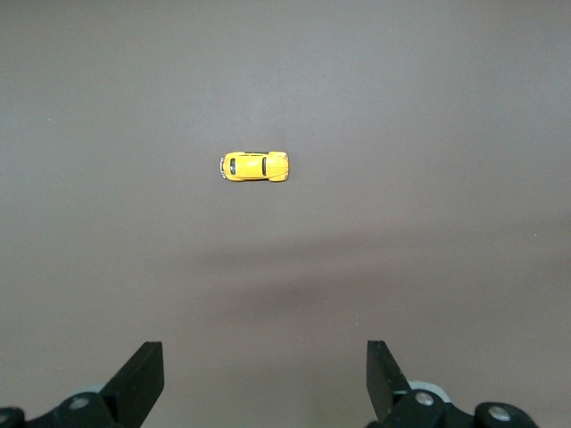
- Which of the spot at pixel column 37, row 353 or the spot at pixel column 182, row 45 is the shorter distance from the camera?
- the spot at pixel column 182, row 45
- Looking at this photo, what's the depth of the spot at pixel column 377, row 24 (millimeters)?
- 542 mm
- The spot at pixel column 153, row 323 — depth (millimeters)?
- 622 mm
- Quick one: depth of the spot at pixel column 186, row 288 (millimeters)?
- 612 mm
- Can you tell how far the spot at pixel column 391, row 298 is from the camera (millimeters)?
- 616 mm
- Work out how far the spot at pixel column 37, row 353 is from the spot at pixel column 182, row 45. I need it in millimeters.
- 606 mm
